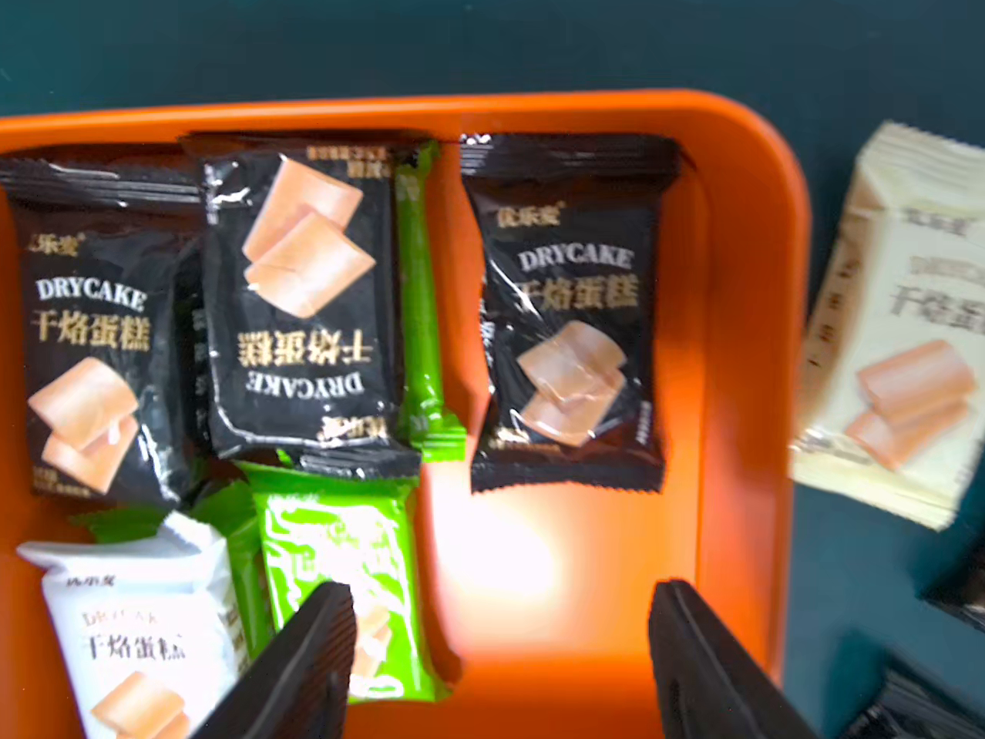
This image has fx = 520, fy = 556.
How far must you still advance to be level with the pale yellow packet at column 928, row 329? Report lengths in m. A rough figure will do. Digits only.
0.06
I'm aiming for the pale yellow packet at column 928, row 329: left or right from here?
right
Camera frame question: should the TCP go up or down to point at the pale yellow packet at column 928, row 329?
up
